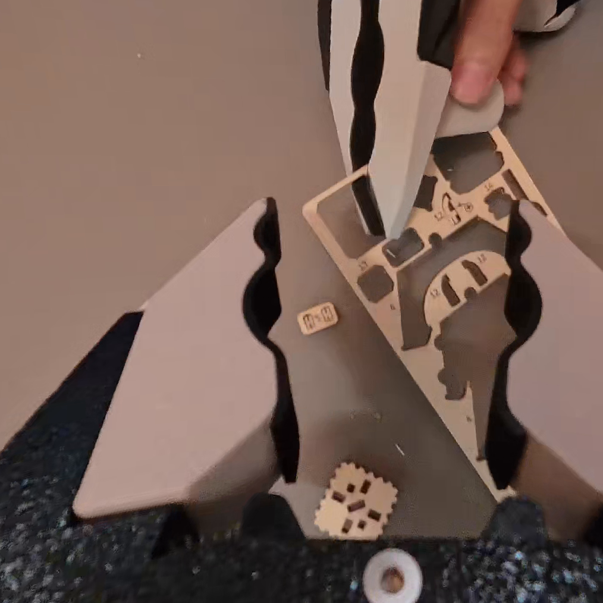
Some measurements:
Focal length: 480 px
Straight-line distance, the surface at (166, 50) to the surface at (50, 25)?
Just about 5.4 centimeters.

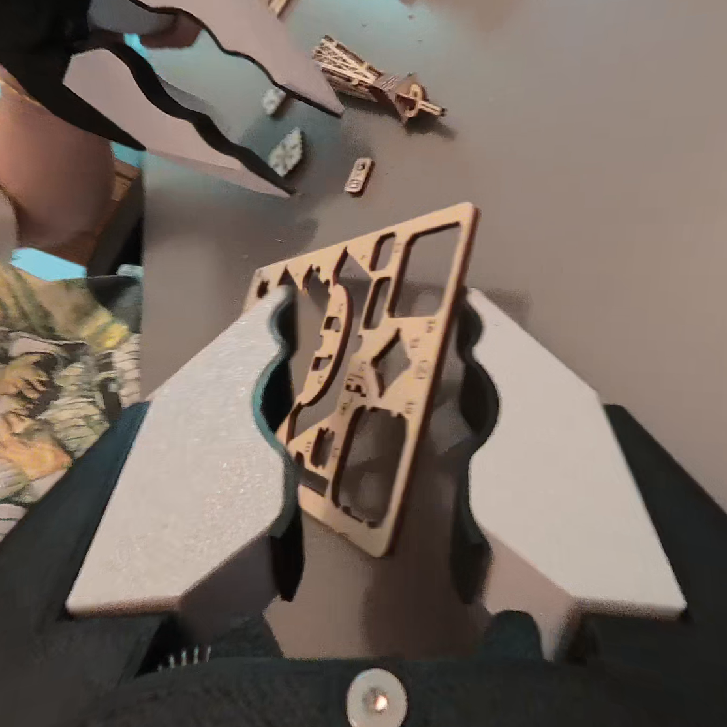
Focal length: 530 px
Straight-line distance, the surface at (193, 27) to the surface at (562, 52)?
Just about 18.3 centimeters.

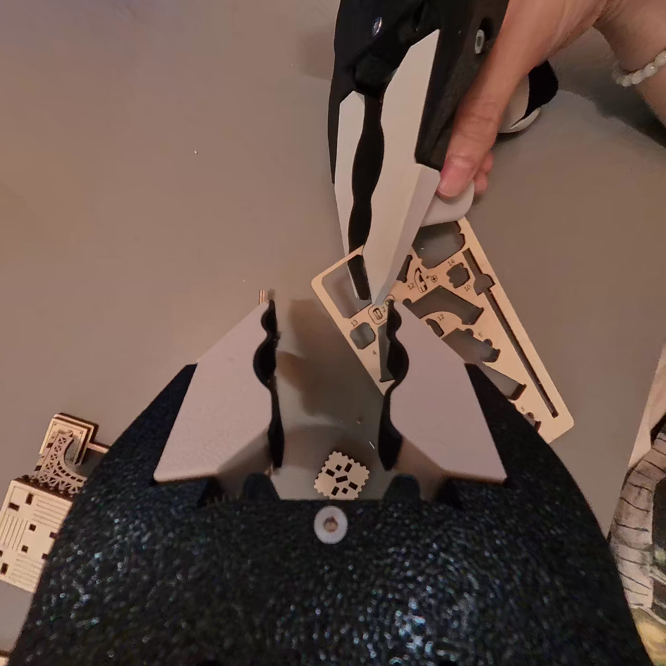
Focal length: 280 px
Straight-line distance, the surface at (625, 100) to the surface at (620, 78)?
Just about 3.5 centimeters.

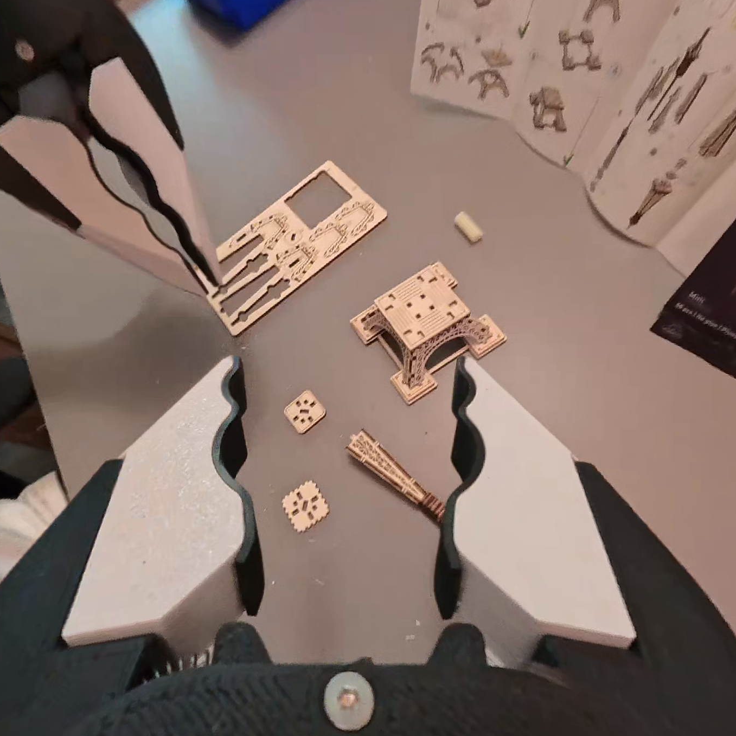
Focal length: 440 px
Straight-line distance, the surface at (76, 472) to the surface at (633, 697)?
Just about 40.5 centimeters.

